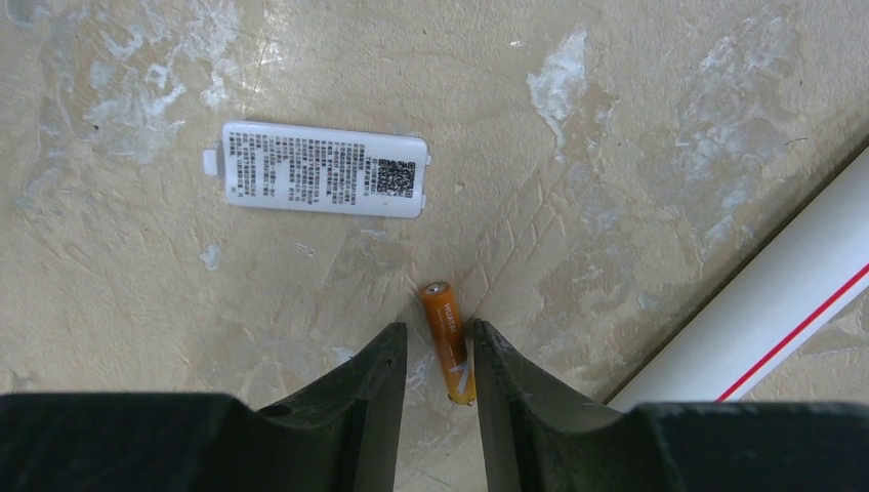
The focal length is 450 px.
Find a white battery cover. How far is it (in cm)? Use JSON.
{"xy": [323, 169], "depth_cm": 12.6}
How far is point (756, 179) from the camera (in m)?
0.134
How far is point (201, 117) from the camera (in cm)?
12.4
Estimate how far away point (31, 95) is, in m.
0.122
